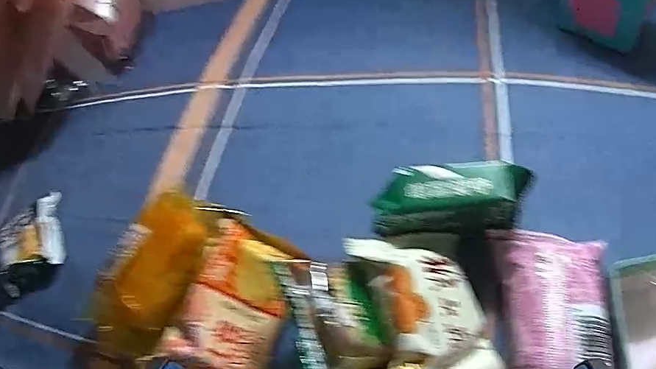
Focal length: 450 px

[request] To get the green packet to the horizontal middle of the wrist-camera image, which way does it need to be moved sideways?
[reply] left
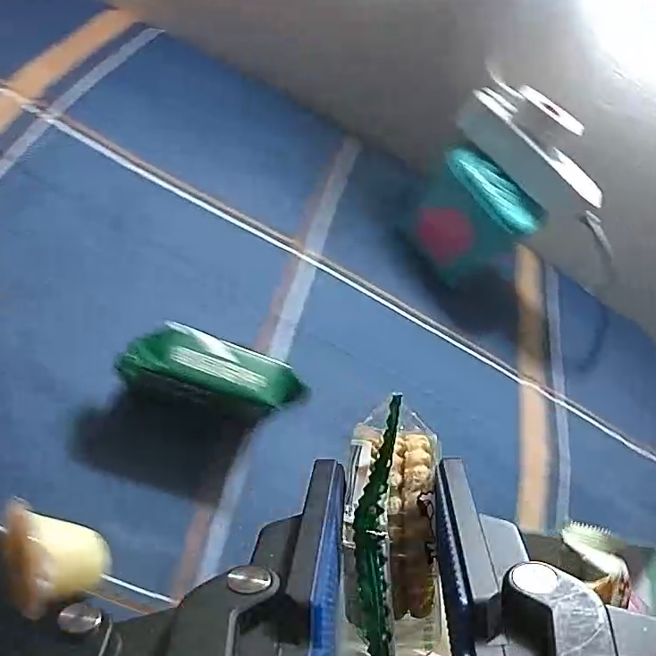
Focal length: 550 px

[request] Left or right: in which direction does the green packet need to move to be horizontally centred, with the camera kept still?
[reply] right
